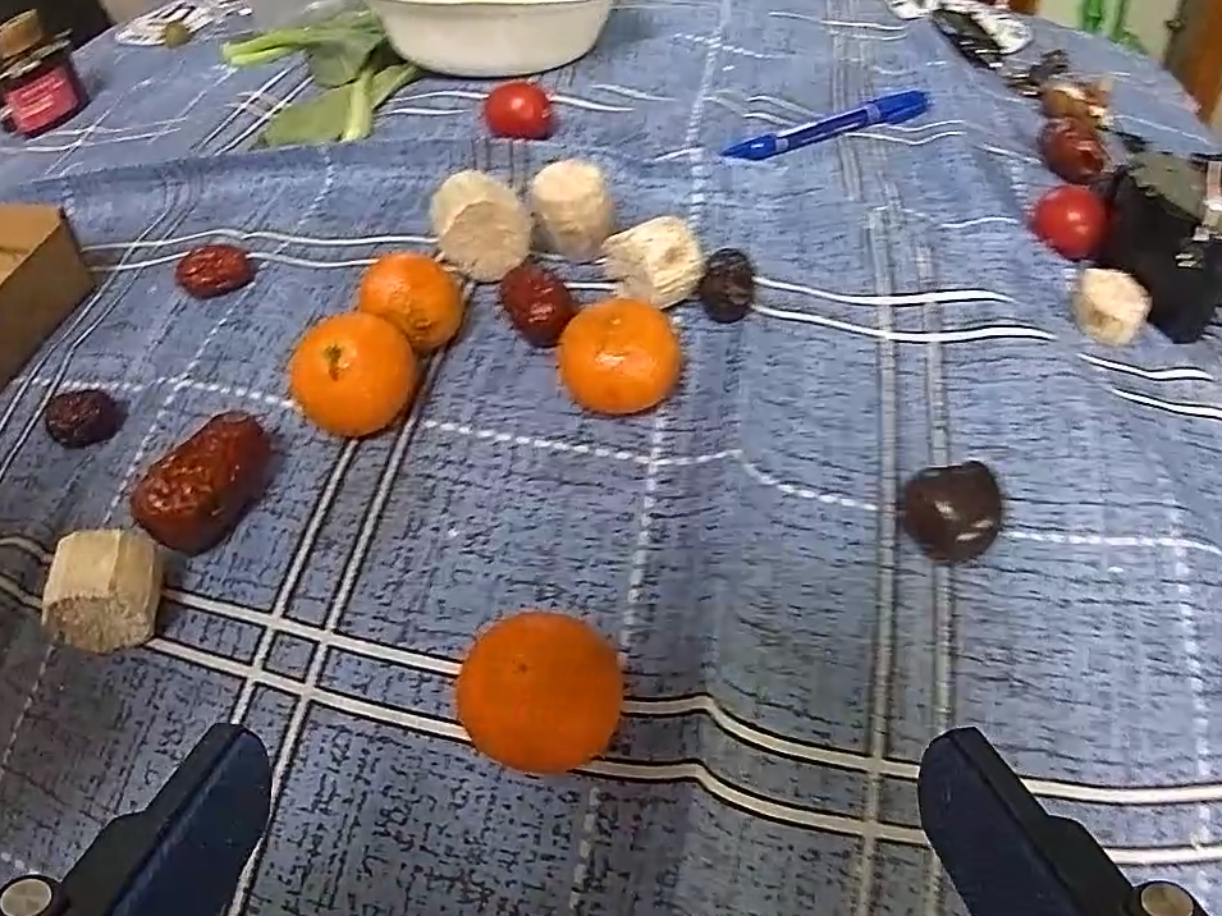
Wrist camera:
- For a 19 mm opening, is the small orange at pixel (538, 685) narrow enough? Reply YES or NO.
- NO.
- what's the real distance the small orange at pixel (538, 685) to the tomato at pixel (516, 108)
(Unit: mm)
- 258 mm.
